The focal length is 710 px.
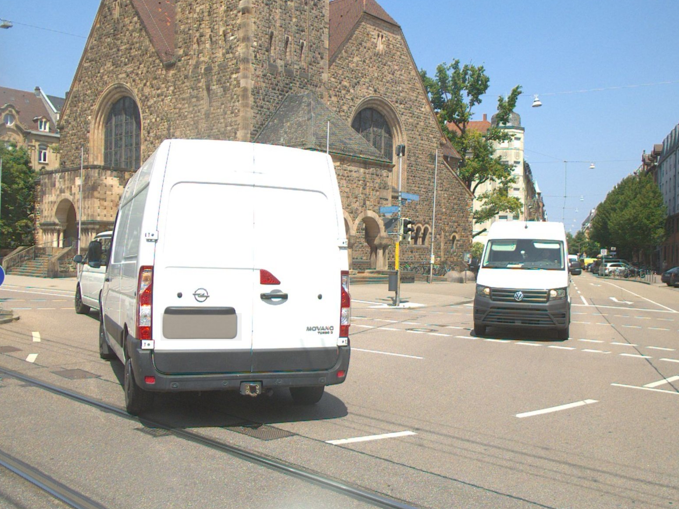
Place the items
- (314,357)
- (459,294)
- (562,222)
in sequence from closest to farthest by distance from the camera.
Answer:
(314,357), (562,222), (459,294)

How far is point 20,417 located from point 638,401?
651 cm

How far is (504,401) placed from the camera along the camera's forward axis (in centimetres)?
786

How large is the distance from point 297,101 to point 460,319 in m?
25.7

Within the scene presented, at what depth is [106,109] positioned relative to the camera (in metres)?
51.8

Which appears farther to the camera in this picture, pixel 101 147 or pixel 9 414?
pixel 101 147

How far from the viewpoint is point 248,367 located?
6.15m

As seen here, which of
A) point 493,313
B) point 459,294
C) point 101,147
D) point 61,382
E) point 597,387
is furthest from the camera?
point 101,147

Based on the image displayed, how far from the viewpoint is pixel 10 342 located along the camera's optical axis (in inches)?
466

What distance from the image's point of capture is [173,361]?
591 cm

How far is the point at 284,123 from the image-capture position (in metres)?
41.0

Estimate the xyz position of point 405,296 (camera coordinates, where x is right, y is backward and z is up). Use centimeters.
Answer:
(278, -3008, -169)

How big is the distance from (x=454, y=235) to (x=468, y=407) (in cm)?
5644

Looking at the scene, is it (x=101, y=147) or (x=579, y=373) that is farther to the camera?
(x=101, y=147)

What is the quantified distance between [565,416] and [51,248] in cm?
4704

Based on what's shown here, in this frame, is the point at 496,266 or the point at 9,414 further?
the point at 496,266

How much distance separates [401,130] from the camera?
55.2 m

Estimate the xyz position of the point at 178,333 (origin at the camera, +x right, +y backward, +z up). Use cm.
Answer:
(-136, -598, -64)

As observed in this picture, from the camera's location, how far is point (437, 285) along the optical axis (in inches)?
1510

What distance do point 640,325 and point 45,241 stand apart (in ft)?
139

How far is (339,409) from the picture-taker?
6383 millimetres

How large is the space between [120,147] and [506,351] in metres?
43.9

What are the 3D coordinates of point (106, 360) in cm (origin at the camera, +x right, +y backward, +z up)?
(-330, -1000, -142)
